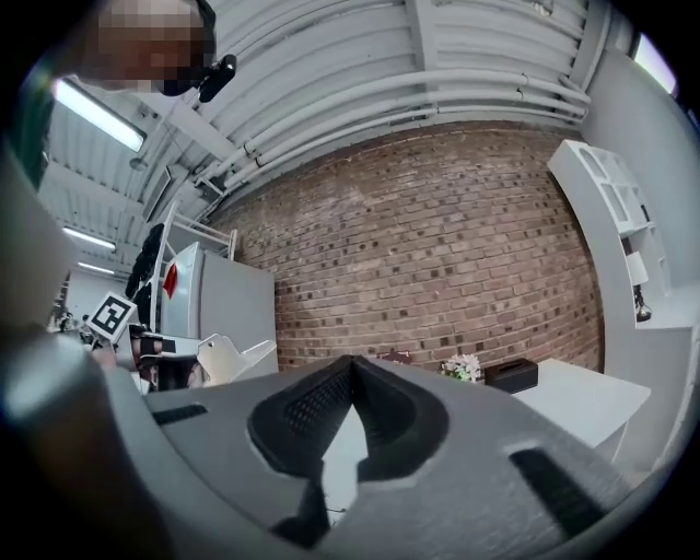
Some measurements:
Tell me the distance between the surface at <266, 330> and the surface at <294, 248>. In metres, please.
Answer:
0.584
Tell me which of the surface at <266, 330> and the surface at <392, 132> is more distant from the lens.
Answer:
surface at <392, 132>
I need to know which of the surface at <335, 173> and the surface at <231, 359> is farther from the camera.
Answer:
surface at <335, 173>
